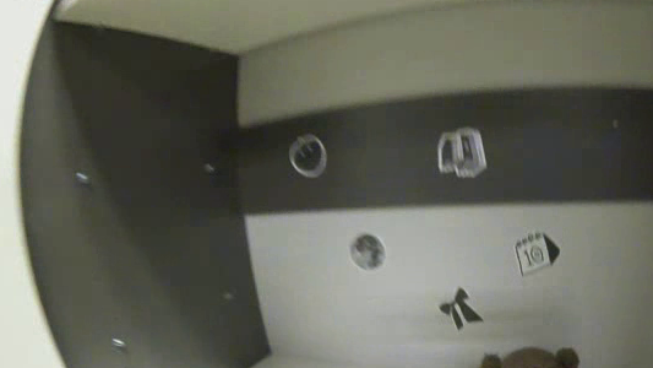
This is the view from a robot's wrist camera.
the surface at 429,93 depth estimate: 0.362 m
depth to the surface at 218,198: 0.448 m
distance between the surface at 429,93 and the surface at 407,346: 0.299 m
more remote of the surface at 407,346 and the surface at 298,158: The surface at 298,158
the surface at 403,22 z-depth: 0.376 m
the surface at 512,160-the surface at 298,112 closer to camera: The surface at 512,160
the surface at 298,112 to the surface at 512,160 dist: 0.239 m
